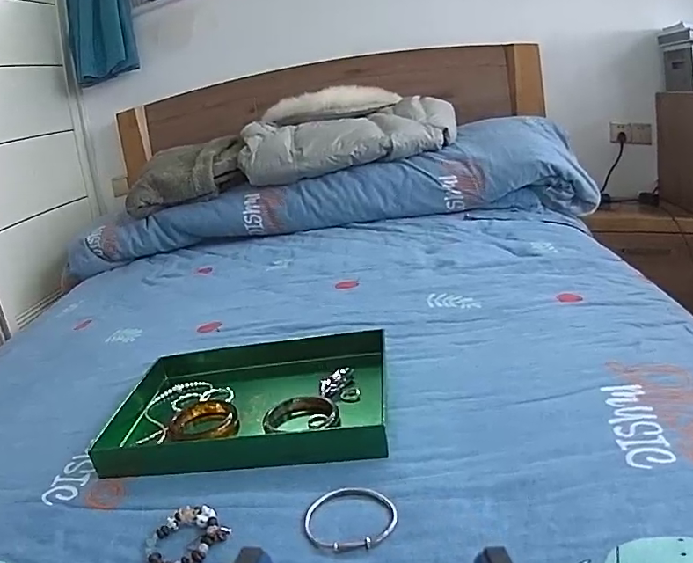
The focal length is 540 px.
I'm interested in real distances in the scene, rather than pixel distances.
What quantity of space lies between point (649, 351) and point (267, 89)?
1.65 metres

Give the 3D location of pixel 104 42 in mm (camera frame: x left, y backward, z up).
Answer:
(929, -1829, 990)

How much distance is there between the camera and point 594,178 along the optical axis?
1.86 m

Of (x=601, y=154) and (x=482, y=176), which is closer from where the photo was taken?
(x=482, y=176)

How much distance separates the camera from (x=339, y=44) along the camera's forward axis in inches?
72.60

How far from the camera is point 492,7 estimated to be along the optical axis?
1.74 m

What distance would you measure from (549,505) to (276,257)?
3.220 feet

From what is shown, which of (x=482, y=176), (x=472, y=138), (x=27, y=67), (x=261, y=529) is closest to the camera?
(x=261, y=529)

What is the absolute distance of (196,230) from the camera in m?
1.52

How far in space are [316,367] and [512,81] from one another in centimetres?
150.5

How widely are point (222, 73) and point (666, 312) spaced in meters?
1.74

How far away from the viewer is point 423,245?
3.848ft

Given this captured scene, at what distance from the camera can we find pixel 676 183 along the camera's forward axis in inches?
65.68

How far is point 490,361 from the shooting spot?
1.989 ft

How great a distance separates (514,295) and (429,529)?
529mm

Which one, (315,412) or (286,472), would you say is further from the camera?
(315,412)

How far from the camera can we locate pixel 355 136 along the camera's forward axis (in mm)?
1458

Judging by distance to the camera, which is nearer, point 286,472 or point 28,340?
point 286,472

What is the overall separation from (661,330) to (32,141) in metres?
2.02

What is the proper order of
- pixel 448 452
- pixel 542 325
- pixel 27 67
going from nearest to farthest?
pixel 448 452, pixel 542 325, pixel 27 67

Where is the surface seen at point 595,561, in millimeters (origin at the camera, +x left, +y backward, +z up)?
(-167, -294, -178)

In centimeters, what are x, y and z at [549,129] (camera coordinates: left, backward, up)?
(-62.1, -159.1, 50.9)

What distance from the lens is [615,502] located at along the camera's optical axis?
0.34 metres
